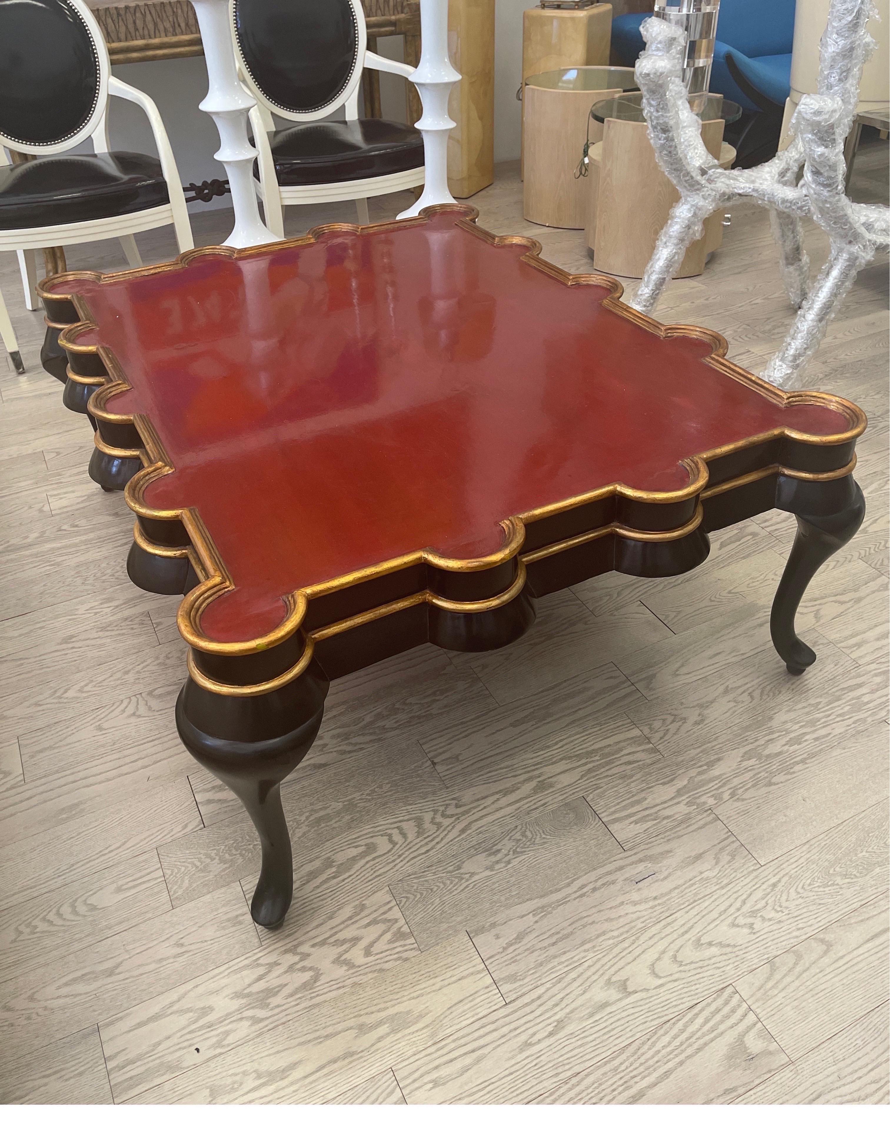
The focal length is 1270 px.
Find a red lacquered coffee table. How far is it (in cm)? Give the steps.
Pixel: (410, 461)
Endpoints: (94, 478), (862, 427)
Size in the image = √((862 − 94)² + (478 − 427)²) = 770 px
Real size ≈ 128.5 cm
Depth = focal length × real size / size in the image = 1270 × 128.5 / 770 = 211.9 cm
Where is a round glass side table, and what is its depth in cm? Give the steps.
Pixel: (642, 187)
Endpoints: (626, 277), (642, 96)
Size in the image = √((642 − 626)² + (277 − 96)²) = 182 px
Real size ≈ 51.8 cm
Depth = focal length × real size / size in the image = 1270 × 51.8 / 182 = 361.5 cm
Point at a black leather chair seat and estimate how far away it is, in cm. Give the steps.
Pixel: (344, 150)
Endpoints: (272, 156), (422, 145)
Size in the image = √((422 − 272)² + (156 − 145)²) = 150 px
Real size ≈ 40.6 cm
Depth = focal length × real size / size in the image = 1270 × 40.6 / 150 = 343.7 cm
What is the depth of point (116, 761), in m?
2.29
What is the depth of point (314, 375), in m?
2.30
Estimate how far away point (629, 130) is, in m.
3.51
